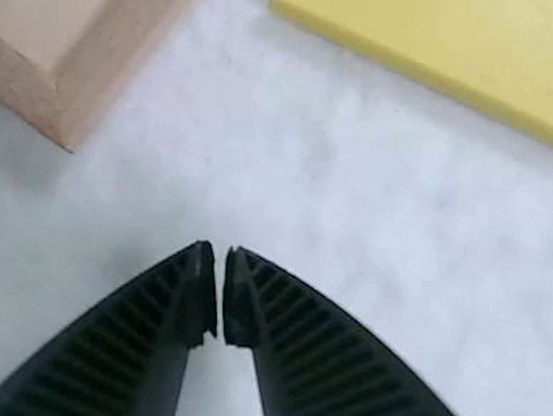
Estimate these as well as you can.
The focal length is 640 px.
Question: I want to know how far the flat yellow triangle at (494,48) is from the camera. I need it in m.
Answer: about 0.144m

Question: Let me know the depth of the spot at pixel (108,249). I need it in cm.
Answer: about 14.3cm

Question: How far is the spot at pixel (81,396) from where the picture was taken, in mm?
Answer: about 90mm

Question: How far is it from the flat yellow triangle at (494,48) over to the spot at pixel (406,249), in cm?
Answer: about 4.9cm

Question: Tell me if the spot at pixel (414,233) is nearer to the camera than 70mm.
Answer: no

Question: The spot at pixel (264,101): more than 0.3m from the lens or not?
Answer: no

